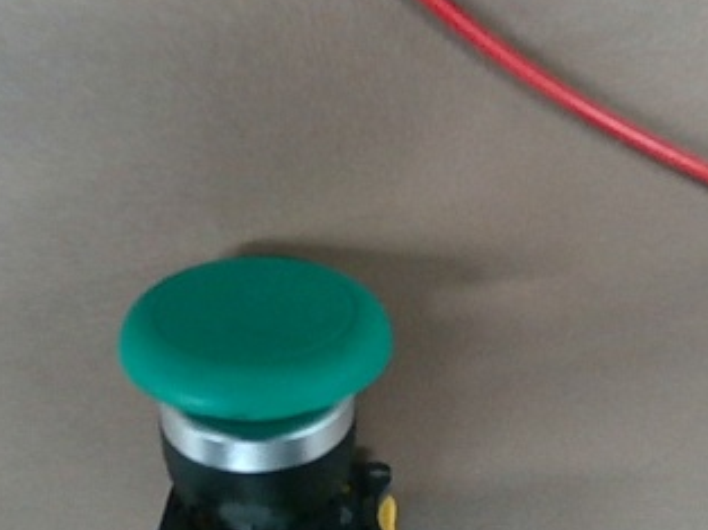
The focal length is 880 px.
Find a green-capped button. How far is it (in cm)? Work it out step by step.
Location: (237, 337)
Edge pixels: (120, 339), (391, 339)
Apparent size = 391 - 120 = 271 px
True size ≈ 3.9 cm
Depth = focal length * true size / apparent size = 880 * 3.9 / 271 = 12.7 cm
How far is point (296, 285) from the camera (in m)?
0.134
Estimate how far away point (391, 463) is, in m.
0.158
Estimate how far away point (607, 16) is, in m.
0.121
